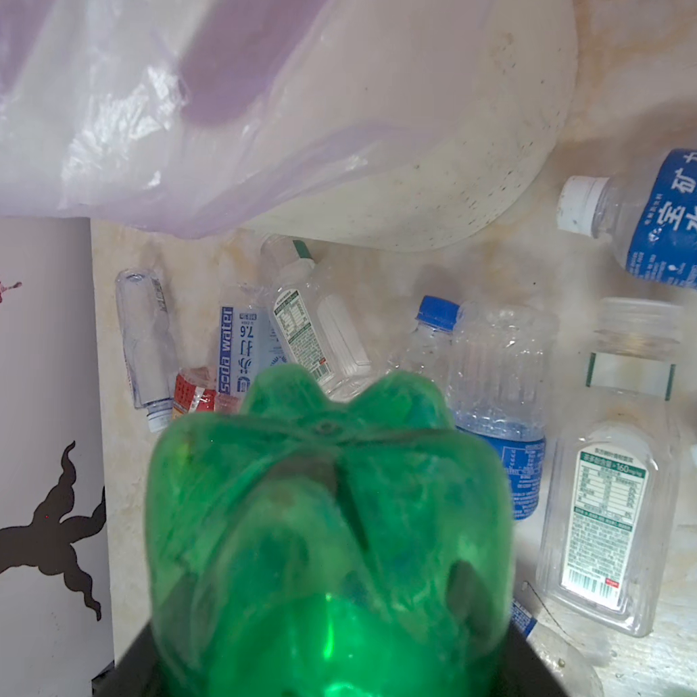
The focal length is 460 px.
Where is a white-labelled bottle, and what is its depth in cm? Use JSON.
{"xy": [614, 488], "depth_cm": 23.4}
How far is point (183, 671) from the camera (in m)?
0.06
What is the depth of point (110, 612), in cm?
71.0
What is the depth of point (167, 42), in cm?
9.8
